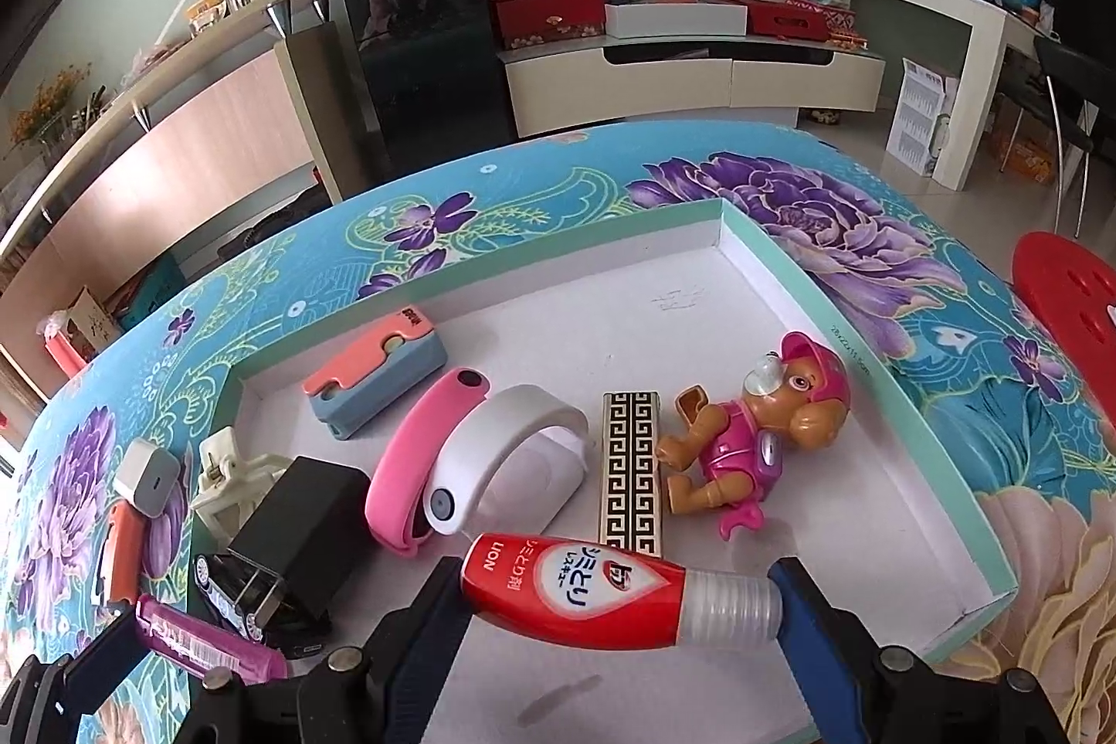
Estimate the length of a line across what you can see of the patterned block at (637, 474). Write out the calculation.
Actual span ≈ 1.9 cm
Edges: (602, 474), (659, 474)
Span in pixels = 659 − 602 = 57 px
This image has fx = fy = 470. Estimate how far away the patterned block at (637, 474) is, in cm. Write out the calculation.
Distance from the camera = focal length × actual span / span in pixels = 470 × 1.9 / 57 = 15.7 cm
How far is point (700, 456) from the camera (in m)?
0.153
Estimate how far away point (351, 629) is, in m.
0.148
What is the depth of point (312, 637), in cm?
12.9
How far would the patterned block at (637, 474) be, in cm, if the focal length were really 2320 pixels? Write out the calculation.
Distance from the camera = focal length × actual span / span in pixels = 2320 × 1.9 / 57 = 77.3 cm
